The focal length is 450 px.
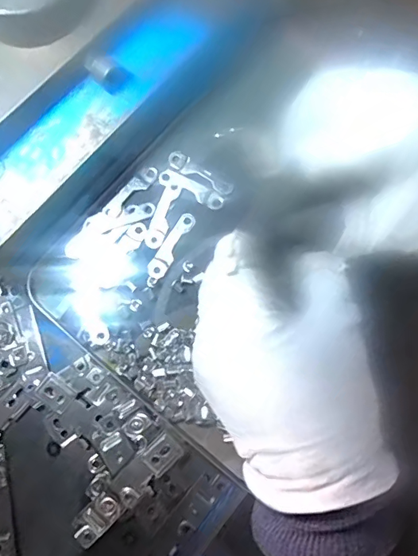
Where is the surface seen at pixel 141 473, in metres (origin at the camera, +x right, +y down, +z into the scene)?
(-0.045, 0.130, 0.296)

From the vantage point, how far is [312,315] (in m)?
0.194

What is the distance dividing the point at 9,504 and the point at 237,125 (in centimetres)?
29.8

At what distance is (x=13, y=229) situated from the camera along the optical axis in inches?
9.30

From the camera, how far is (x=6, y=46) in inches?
9.15

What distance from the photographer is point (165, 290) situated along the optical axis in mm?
278

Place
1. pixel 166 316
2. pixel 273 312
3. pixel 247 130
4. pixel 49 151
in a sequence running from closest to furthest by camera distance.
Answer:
pixel 273 312 < pixel 49 151 < pixel 166 316 < pixel 247 130

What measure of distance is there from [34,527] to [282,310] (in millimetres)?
239

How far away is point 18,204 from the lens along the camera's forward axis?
23.9cm

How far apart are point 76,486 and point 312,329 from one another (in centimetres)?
21.1

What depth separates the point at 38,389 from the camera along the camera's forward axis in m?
0.307

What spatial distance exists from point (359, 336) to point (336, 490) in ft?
0.210

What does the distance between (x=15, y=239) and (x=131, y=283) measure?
2.79 inches

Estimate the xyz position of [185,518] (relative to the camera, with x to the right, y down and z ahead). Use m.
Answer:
(-0.016, 0.160, 0.296)

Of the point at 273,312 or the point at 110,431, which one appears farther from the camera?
the point at 110,431

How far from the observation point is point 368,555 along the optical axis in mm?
178

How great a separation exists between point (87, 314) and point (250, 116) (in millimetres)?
169

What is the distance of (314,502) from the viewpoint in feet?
0.584

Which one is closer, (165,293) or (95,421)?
(165,293)

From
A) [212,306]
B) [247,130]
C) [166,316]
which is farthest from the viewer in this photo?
[247,130]

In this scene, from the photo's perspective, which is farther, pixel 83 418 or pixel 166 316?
pixel 83 418

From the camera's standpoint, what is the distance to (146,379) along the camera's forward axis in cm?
26.2

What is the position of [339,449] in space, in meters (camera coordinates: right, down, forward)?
(0.052, 0.068, 0.178)
